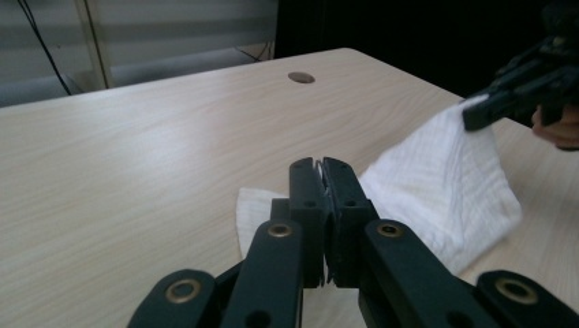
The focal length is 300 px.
### From where this photo was taken, how far away is the spot at (557, 100)?
9.3 inches.

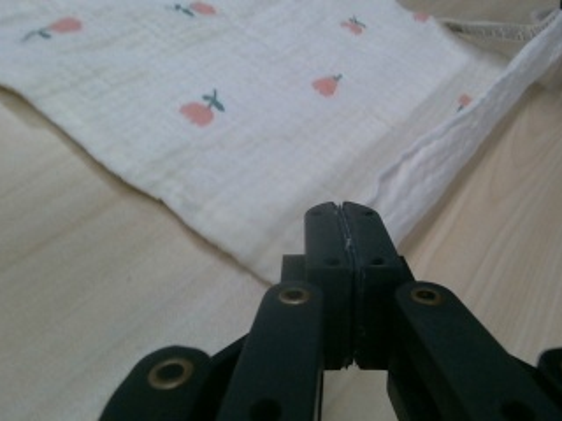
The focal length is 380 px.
### From where this photo was taken, how far away is the spot at (533, 186)?
7.9 inches.

